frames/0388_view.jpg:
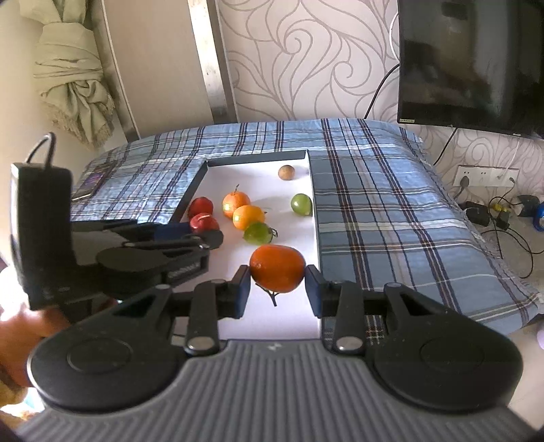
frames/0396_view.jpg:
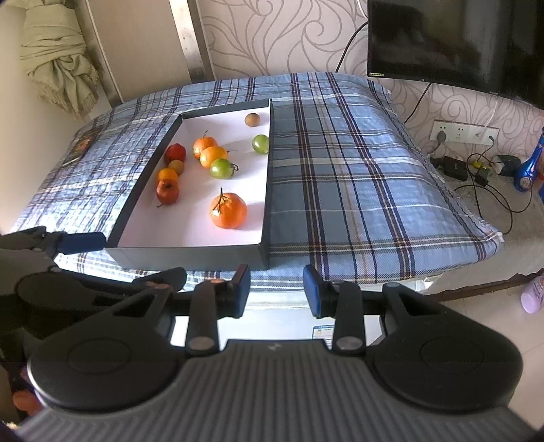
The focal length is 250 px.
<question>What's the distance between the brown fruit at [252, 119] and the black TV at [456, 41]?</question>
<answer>62.7 centimetres.</answer>
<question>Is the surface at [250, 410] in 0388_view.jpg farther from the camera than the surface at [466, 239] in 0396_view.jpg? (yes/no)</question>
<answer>No.</answer>
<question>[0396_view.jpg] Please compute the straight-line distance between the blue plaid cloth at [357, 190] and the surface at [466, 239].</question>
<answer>14.6 centimetres.</answer>
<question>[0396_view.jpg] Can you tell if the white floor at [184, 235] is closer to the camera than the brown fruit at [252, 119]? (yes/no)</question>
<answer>Yes.</answer>
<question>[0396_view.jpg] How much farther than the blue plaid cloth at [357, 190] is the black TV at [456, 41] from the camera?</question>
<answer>15.8 centimetres.</answer>
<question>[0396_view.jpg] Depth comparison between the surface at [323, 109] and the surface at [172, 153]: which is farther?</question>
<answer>The surface at [323, 109].</answer>
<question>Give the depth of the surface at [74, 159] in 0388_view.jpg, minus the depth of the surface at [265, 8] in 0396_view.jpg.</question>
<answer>9.8 centimetres.</answer>
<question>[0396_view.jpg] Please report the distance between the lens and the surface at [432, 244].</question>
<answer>22.3 centimetres.</answer>
